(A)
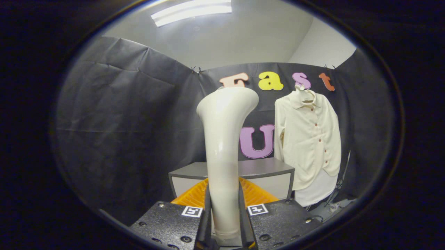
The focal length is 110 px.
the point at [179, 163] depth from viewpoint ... 64.3 cm
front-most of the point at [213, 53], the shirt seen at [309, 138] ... The shirt seen at [309, 138]
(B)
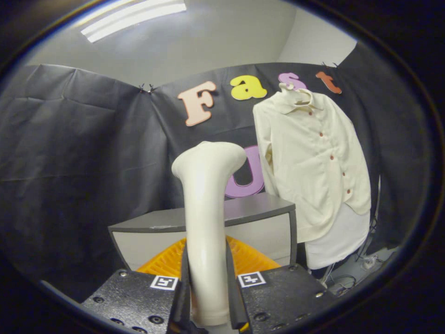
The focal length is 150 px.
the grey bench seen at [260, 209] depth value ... 33.7 cm
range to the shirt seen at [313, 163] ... 44.3 cm
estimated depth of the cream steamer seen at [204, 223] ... 11.8 cm
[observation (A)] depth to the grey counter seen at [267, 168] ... 42.2 cm
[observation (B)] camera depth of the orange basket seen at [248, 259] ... 9.1 cm
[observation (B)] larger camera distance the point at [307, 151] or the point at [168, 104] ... The point at [168, 104]
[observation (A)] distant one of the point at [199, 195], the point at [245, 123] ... The point at [245, 123]
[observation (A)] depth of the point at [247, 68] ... 97.6 cm
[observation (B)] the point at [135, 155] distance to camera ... 66.9 cm
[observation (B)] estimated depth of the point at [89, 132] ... 45.9 cm
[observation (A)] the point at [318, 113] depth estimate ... 49.3 cm
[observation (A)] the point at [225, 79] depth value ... 97.6 cm
